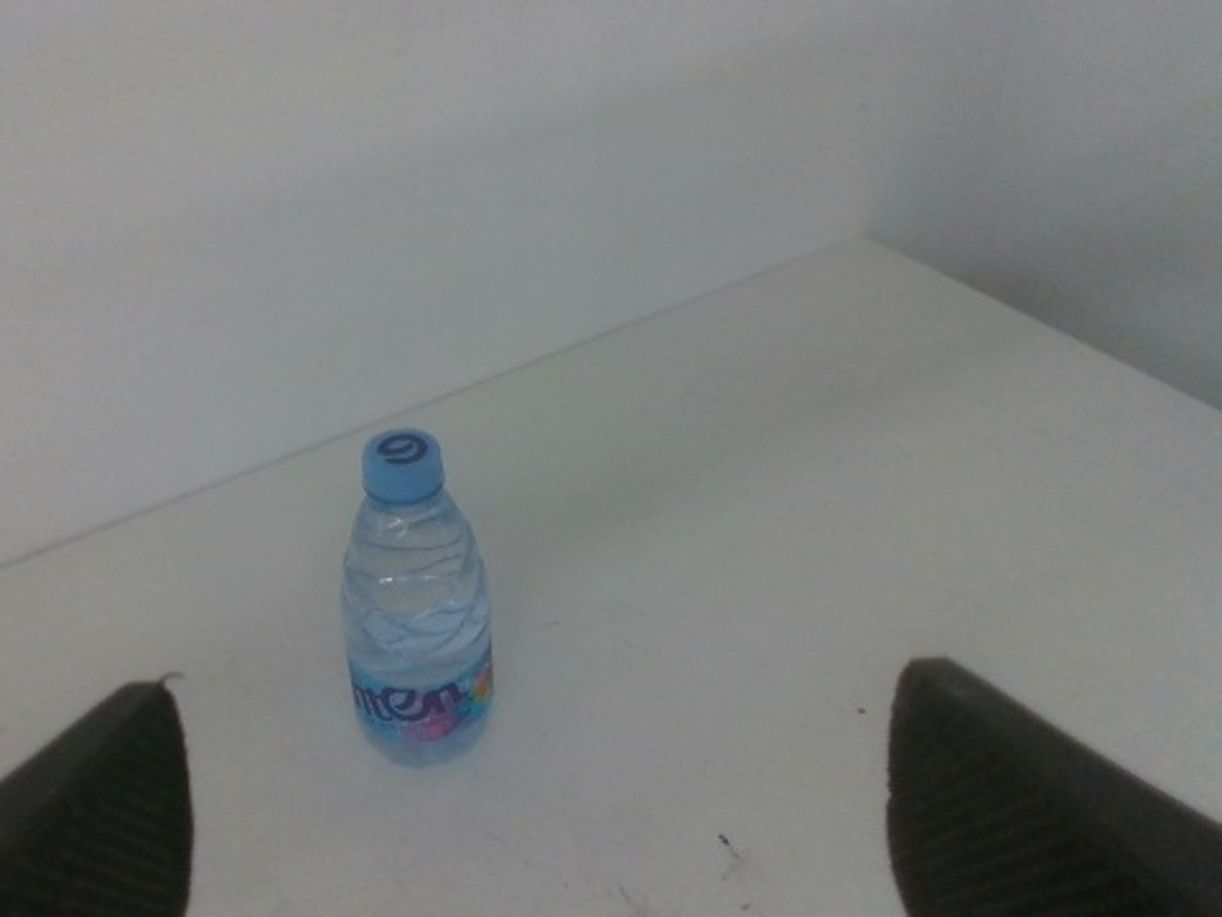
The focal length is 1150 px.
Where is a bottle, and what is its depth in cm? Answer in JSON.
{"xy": [413, 569], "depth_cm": 45.8}
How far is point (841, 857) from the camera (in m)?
0.483
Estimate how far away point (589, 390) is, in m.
0.762
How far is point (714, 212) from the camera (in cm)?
81.0
